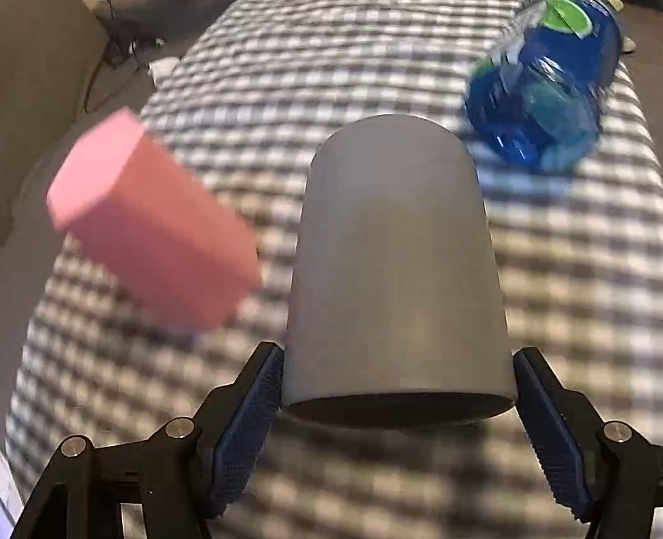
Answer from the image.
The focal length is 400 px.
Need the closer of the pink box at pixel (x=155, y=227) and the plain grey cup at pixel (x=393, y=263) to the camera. the plain grey cup
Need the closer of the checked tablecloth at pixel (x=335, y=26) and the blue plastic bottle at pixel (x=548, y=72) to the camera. the blue plastic bottle
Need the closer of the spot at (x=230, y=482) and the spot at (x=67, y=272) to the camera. the spot at (x=230, y=482)
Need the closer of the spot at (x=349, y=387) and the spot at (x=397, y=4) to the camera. the spot at (x=349, y=387)
